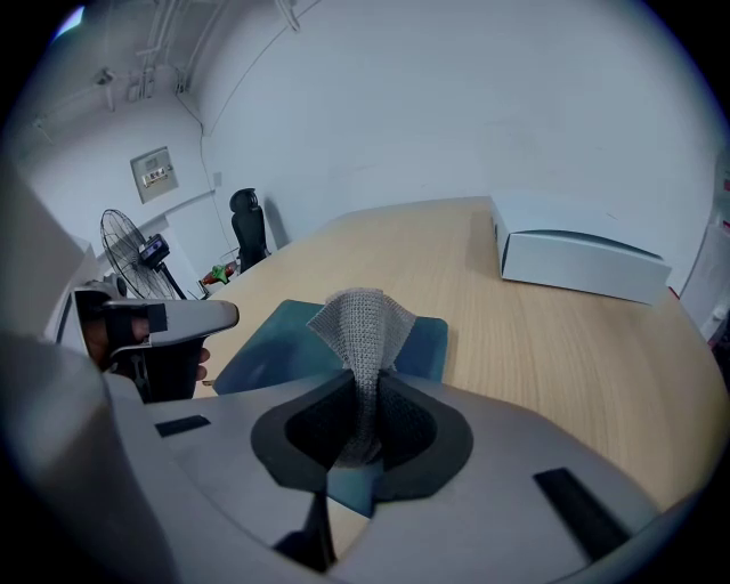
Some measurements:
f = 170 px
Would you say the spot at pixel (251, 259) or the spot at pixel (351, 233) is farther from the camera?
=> The spot at pixel (251, 259) lies farther out.
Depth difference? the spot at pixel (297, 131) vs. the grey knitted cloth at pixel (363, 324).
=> It's 69.7 centimetres deeper.
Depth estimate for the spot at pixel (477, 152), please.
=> Maybe 49.5 centimetres.
